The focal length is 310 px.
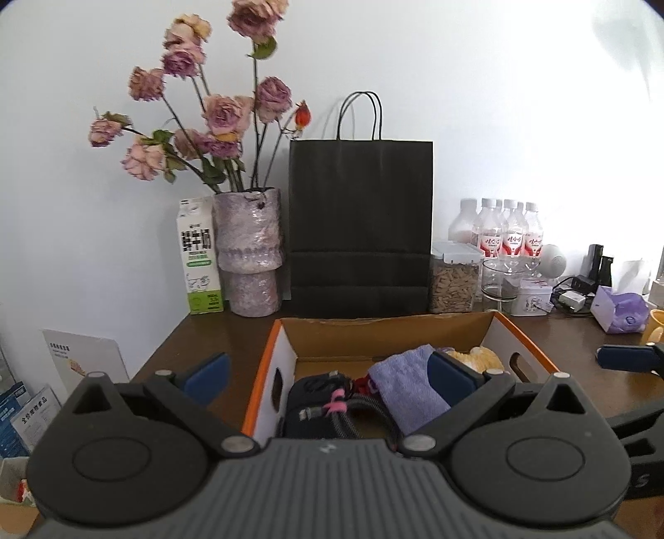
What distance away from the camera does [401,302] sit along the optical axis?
1.870ft

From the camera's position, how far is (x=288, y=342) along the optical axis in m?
0.432

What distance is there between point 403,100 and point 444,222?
0.278 meters

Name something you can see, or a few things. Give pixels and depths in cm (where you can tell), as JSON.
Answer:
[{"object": "cable", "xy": [357, 404]}, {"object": "box", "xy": [266, 365], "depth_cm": 31.8}]

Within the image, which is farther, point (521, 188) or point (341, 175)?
point (521, 188)

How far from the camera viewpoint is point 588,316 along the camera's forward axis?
520mm

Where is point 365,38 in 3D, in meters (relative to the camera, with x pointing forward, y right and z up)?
(0.508, 0.075, 0.504)

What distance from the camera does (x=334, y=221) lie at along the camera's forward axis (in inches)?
21.18

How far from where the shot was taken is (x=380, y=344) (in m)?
0.439

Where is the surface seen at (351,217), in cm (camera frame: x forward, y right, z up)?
(53.5, 3.9, 10.4)

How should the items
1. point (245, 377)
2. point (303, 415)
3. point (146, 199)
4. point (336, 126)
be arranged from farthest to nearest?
point (146, 199) → point (336, 126) → point (245, 377) → point (303, 415)

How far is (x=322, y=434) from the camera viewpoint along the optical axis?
257mm

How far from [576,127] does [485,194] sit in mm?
360

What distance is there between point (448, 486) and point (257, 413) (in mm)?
243

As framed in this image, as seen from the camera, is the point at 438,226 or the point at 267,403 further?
the point at 438,226

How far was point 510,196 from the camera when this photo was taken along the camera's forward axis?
0.609m

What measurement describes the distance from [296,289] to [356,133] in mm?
337

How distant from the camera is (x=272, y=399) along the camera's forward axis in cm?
30.3
